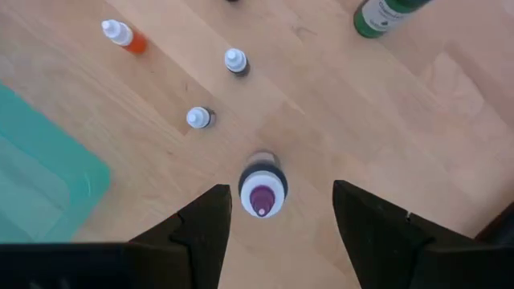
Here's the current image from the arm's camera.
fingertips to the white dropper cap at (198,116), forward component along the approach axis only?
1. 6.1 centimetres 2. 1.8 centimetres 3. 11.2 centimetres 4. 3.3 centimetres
3. 11.2 centimetres

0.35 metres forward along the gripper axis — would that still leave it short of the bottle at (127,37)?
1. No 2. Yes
1. No

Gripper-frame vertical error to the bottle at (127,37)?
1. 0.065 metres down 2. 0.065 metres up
2. 0.065 metres up

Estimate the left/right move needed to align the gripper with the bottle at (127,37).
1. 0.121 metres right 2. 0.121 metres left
2. 0.121 metres left

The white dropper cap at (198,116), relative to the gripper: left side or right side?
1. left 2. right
1. left

